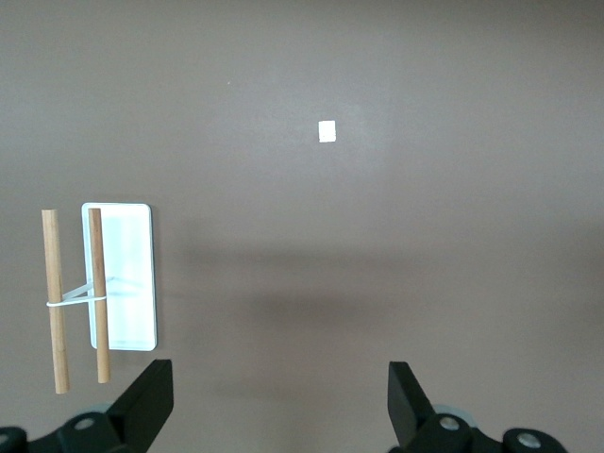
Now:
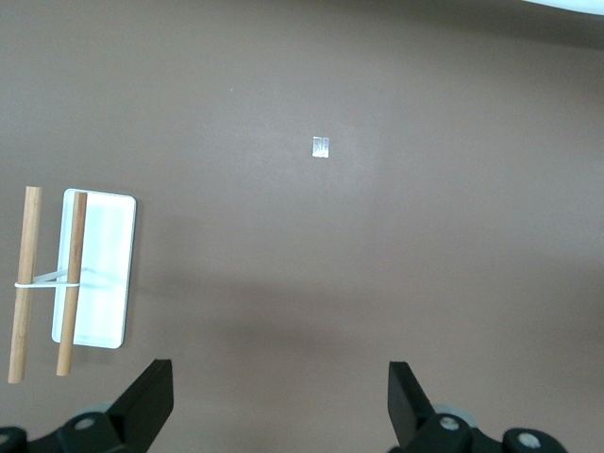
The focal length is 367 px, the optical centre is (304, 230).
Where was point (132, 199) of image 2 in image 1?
[146, 206]
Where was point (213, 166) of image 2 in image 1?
[221, 164]
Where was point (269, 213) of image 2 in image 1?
[282, 205]
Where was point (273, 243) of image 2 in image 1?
[289, 235]
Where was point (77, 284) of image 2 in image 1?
[104, 297]
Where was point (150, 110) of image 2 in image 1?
[151, 115]
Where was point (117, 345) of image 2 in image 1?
[152, 347]
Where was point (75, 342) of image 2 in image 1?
[114, 348]
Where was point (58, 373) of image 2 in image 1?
[100, 381]
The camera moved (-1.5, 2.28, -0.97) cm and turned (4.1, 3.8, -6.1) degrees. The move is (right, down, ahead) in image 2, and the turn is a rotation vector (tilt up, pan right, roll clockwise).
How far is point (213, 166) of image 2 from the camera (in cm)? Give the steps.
Match in image 1: (221, 164)
Lens distortion: small
With the camera's turn undone = (221, 164) rotated by (-4.1, -3.8, 6.1) degrees = (202, 180)
Shift in y = 180 − 166 = 14 px
Pixels from centre = 180 − 230 = -50 px
Depth = (focal length × move down − pixels from centre × move ahead) / shift = (367 × 2.28 − (-50) × (-0.97)) / 14 = (836.76 − 48.5) / 14 = 788.26 / 14 = 56.3 cm
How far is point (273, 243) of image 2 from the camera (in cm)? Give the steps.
Match in image 1: (289, 235)
Lens distortion: small
With the camera's turn undone = (289, 235) rotated by (-4.1, -3.8, 6.1) degrees = (263, 258)
Shift in y = 258 − 243 = 15 px
Pixels from centre = 258 − 230 = 28 px
Depth = (focal length × move down − pixels from centre × move ahead) / shift = (367 × 2.28 − 28 × (-0.97)) / 15 = (836.76 − (-27.16)) / 15 = 863.92 / 15 = 57.6 cm
